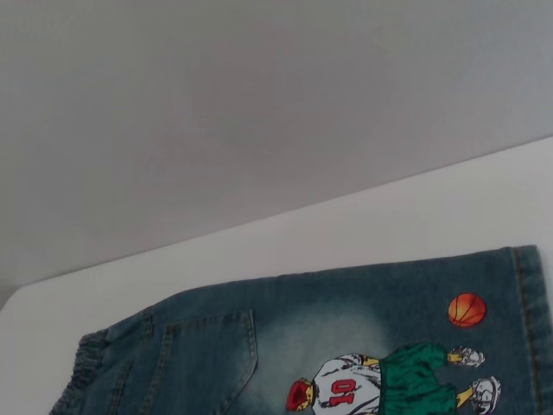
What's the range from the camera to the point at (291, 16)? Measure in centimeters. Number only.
41.2
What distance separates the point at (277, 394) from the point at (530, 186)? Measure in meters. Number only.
0.269
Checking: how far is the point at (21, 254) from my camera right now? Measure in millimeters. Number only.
803
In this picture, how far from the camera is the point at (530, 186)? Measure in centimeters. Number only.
43.7
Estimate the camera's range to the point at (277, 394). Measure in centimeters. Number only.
42.3
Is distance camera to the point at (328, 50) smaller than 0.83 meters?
yes
